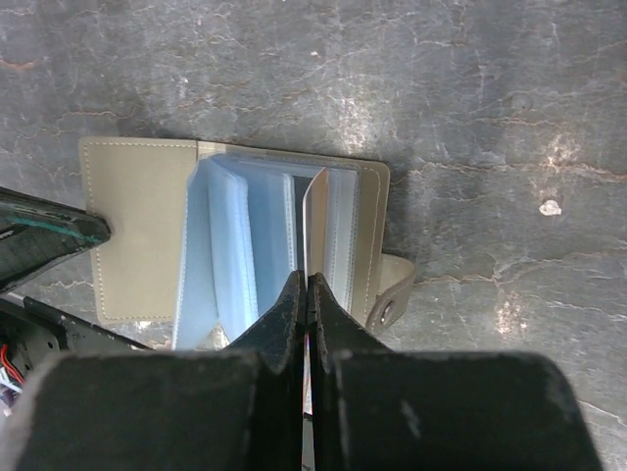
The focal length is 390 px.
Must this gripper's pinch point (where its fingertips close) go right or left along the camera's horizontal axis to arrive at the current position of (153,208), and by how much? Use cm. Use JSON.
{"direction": "left", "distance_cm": 8.2}

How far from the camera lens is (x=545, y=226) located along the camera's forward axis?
0.485 feet

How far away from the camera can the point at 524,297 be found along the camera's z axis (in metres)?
0.160

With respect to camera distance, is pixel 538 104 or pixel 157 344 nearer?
pixel 538 104

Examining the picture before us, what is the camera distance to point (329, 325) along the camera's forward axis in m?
0.093

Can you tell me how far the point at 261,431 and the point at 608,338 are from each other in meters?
0.168

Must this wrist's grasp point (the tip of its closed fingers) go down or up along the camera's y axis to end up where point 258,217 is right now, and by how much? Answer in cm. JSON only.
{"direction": "up", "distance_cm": 2.7}

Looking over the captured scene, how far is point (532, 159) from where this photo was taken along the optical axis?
14.2cm

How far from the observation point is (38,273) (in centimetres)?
18.4

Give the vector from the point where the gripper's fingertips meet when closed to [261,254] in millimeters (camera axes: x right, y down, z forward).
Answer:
(-22, -9, 35)

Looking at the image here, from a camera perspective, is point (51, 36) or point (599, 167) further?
point (51, 36)

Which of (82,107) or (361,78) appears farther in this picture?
(82,107)

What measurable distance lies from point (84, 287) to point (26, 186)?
82 millimetres

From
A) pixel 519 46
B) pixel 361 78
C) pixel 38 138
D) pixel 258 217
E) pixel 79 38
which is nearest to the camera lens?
pixel 519 46

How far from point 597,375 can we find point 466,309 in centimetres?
5.7

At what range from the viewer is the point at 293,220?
17.0cm

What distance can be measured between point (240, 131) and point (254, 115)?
1.1cm

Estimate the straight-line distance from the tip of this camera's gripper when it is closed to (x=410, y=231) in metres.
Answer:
0.054

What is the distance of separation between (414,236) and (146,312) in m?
0.155

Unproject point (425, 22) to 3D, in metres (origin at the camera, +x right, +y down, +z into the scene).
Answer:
(0.042, -0.080, 0.141)

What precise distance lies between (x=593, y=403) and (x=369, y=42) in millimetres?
178

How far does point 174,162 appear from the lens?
0.198 m

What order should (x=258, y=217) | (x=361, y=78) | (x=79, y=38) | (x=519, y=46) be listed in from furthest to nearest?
(x=79, y=38), (x=258, y=217), (x=361, y=78), (x=519, y=46)

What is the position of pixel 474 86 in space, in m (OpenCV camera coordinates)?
(0.061, -0.056, 0.142)

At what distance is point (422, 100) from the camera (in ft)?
0.494

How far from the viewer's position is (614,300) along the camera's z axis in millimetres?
147

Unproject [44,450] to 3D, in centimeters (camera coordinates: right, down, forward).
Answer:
(-2.1, 1.7, 2.9)
